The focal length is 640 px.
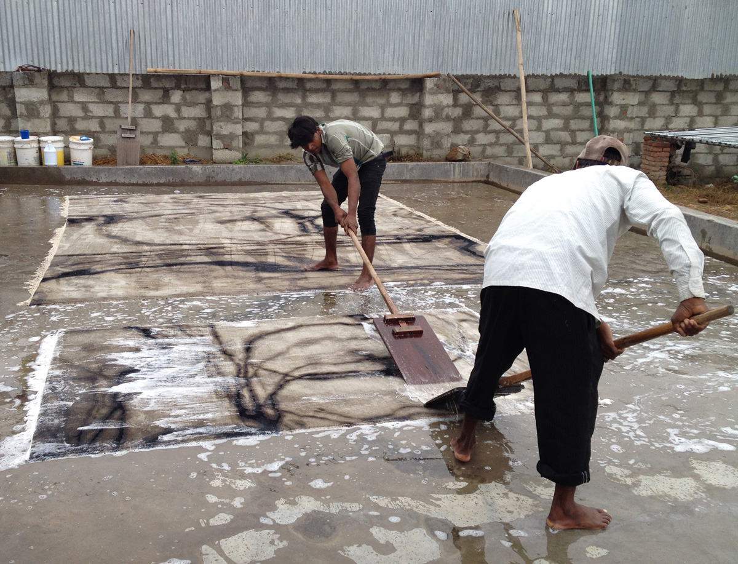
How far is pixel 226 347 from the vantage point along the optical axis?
3.57 m

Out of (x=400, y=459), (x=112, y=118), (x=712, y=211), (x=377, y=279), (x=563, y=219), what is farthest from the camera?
(x=112, y=118)

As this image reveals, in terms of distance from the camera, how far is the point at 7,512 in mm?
2221

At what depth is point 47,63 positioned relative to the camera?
9242 mm

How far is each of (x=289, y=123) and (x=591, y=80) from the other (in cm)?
505

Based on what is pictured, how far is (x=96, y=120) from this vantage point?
9586 millimetres

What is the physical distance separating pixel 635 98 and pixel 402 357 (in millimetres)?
9244

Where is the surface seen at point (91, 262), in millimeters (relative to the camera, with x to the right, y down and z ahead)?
(-2225, -153, 5137)

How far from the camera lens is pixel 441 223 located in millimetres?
6879

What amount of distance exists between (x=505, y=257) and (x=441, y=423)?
3.46 ft

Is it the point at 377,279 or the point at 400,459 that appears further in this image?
the point at 377,279

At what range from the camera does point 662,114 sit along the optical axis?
11039mm

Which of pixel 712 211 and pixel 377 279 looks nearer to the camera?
pixel 377 279

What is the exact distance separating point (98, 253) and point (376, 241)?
245 cm

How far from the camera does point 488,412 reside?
246 centimetres

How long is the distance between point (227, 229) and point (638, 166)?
26.4ft

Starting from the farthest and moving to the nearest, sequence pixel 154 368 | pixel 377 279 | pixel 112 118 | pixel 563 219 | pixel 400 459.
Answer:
pixel 112 118
pixel 377 279
pixel 154 368
pixel 400 459
pixel 563 219

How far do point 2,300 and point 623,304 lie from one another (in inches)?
169

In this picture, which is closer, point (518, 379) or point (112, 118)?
point (518, 379)

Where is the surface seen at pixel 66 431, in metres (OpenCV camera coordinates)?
(-1.28, 0.63, 2.72)

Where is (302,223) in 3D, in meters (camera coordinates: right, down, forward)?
(-0.68, -0.60, 6.62)

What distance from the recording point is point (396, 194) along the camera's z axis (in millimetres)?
8852

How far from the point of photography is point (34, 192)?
8.09 meters
